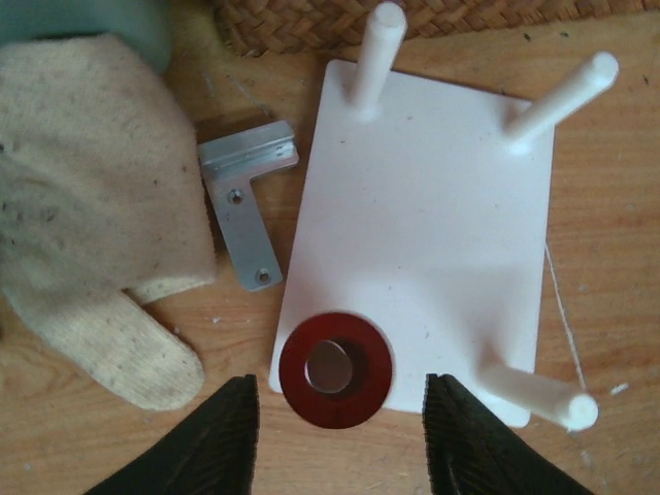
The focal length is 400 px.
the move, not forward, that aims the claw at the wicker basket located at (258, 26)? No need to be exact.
Translate 4 centimetres left and 9 centimetres up.

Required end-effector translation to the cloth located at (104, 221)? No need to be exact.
The move is 9 centimetres left, 2 centimetres up and 7 centimetres forward.

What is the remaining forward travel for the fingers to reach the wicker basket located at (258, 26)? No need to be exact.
14 centimetres forward.

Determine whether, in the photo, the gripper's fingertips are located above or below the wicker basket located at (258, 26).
The gripper's fingertips appear below the wicker basket located at (258, 26) in the photo.

